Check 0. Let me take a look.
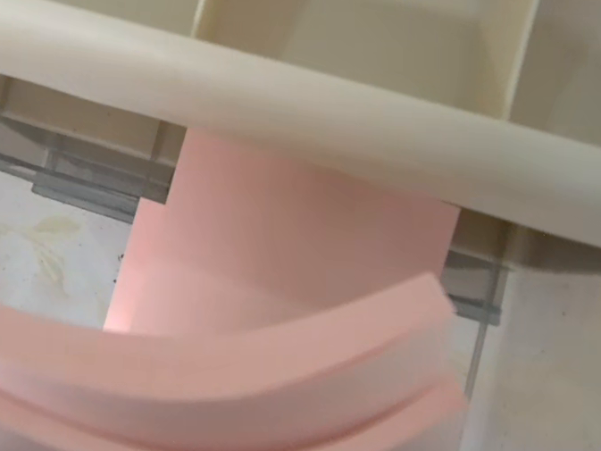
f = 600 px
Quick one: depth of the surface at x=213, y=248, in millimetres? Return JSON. {"answer_mm": 163}
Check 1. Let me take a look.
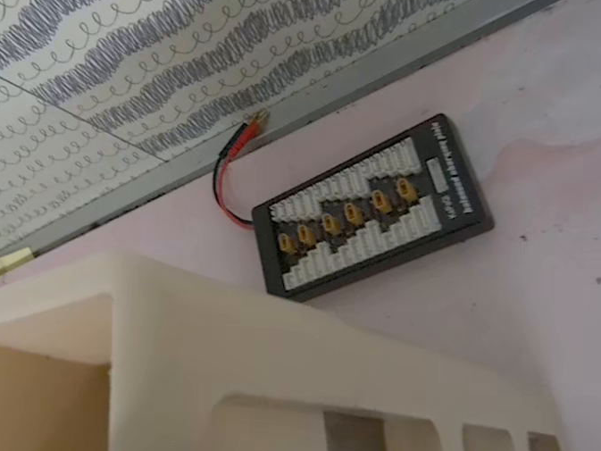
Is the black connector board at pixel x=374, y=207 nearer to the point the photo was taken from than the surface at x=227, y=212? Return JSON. {"answer": true}
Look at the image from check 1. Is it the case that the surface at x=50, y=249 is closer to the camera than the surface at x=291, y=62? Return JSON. {"answer": false}
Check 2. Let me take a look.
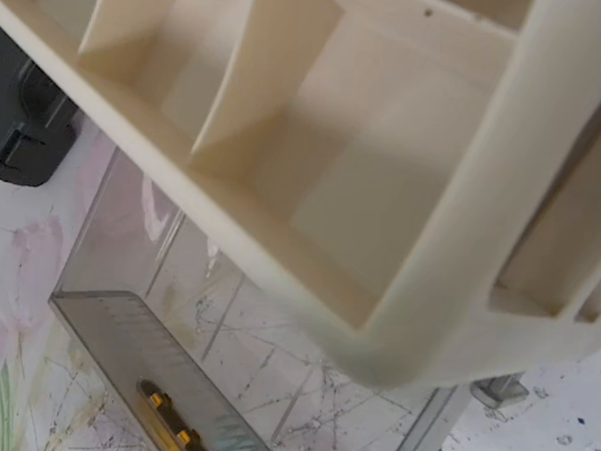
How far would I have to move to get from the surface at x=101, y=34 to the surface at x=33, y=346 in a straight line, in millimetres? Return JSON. {"answer_mm": 440}
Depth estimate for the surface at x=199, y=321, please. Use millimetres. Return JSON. {"answer_mm": 437}
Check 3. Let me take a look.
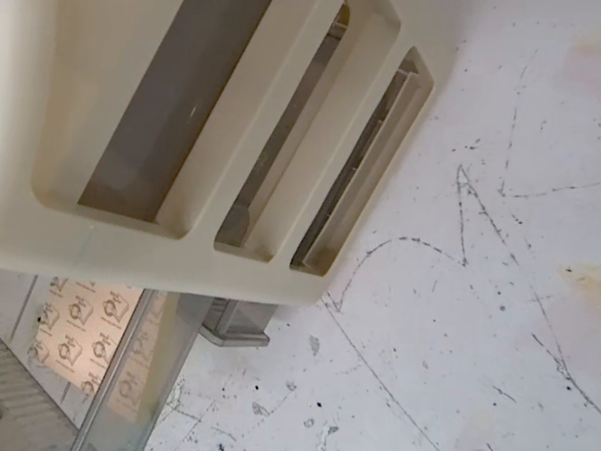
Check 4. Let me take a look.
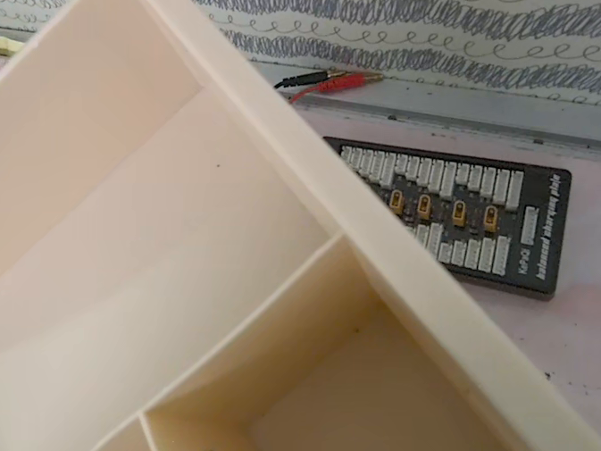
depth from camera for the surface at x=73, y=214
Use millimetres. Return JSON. {"answer_mm": 173}
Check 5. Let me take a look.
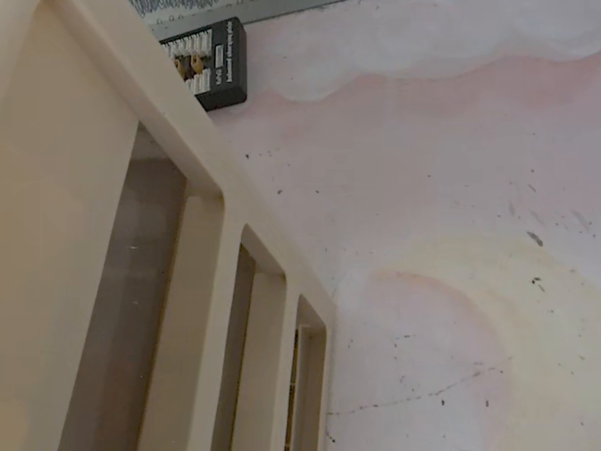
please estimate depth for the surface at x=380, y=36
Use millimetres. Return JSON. {"answer_mm": 436}
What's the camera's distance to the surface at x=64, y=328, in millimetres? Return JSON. {"answer_mm": 134}
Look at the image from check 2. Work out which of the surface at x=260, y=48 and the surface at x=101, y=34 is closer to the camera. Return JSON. {"answer": "surface at x=260, y=48"}
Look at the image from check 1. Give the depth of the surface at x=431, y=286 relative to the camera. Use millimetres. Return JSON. {"answer_mm": 375}
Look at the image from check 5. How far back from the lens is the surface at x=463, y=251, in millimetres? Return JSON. {"answer_mm": 362}
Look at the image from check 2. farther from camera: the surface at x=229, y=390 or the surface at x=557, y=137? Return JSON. {"answer": "surface at x=229, y=390"}
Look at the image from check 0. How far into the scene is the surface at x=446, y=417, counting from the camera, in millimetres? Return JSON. {"answer_mm": 85}
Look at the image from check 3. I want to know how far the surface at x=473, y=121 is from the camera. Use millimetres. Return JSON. {"answer_mm": 351}
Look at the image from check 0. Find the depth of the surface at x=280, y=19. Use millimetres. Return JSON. {"answer_mm": 120}
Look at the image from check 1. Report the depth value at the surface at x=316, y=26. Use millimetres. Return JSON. {"answer_mm": 412}
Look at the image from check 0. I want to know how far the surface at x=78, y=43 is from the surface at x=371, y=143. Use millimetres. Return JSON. {"answer_mm": 52}
